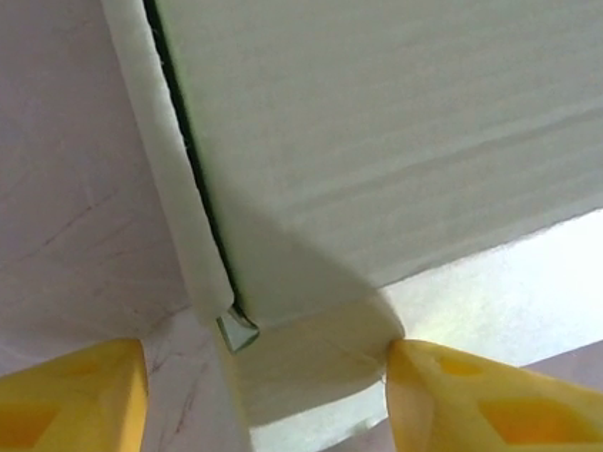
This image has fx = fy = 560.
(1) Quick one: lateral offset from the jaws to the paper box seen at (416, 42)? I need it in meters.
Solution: right: 0.022 m
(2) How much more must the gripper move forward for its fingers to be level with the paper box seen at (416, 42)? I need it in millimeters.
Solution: approx. 11 mm
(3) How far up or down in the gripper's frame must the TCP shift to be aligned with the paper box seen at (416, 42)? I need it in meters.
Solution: up: 0.052 m
